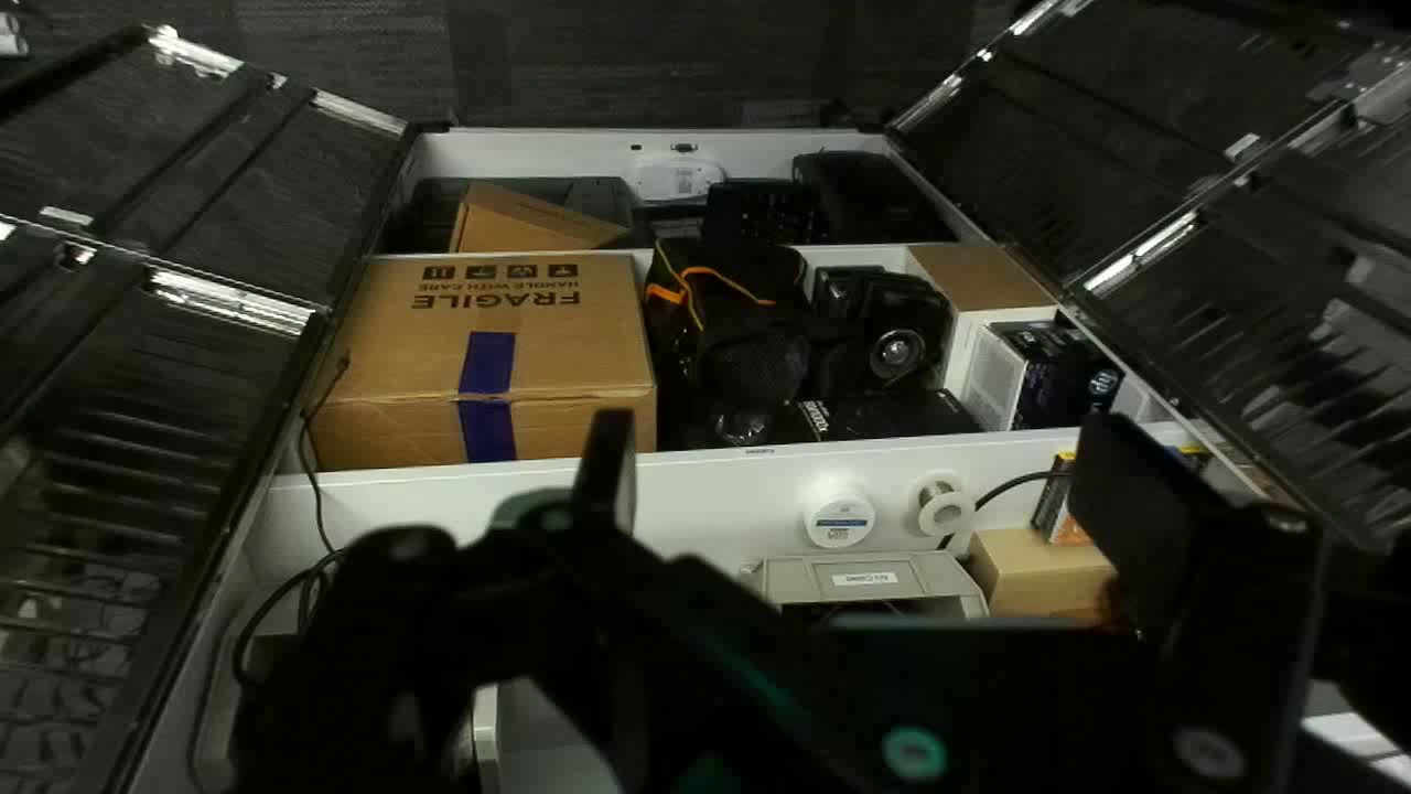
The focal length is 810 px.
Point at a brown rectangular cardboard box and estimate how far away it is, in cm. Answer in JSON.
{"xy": [492, 343], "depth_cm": 84.5}
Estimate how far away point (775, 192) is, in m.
1.226
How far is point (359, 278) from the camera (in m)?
0.918
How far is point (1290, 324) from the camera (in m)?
0.745
